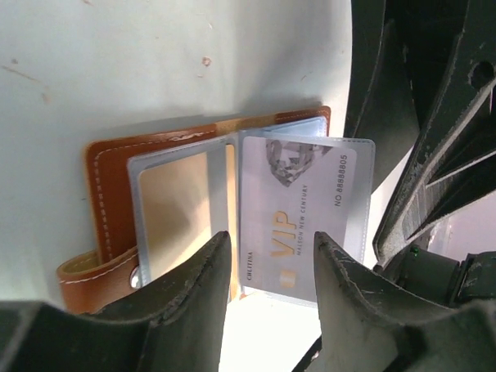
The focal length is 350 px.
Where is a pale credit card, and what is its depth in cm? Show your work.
Location: (295, 190)
Endpoints: (240, 213), (345, 226)
Apparent size = √((345 - 240)² + (226 - 213)²) = 106 px
Actual size ≈ 5.3 cm
Distance from the camera = focal length × actual size / apparent size = 350 × 5.3 / 106 = 17.5 cm
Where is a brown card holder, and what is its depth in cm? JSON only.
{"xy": [93, 275], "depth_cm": 11.7}
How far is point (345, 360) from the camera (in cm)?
7.8
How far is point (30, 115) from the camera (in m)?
0.103
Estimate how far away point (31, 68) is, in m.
0.101
